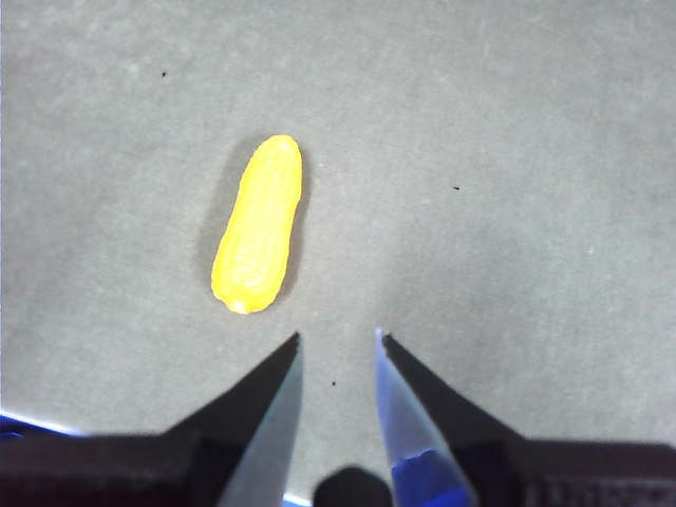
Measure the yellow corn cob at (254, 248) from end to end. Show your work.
True size: about 13.0 cm
Endpoints: (235, 312), (290, 137)
Size in the image = sqrt((290 - 235)^2 + (312 - 137)^2) = 183 px
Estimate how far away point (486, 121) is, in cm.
42.6
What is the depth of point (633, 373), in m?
0.370
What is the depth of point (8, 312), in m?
0.290
